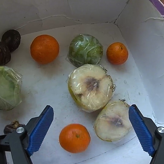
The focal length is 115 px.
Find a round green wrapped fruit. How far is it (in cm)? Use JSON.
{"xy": [85, 49], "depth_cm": 16.4}
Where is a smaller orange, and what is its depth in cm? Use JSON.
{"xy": [117, 53], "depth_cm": 18.0}
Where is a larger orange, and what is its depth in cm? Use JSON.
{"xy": [44, 49], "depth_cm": 14.5}
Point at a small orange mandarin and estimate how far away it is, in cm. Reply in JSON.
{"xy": [74, 138], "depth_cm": 12.2}
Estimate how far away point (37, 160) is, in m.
0.128
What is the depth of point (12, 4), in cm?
11.1
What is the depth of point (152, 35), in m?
0.167
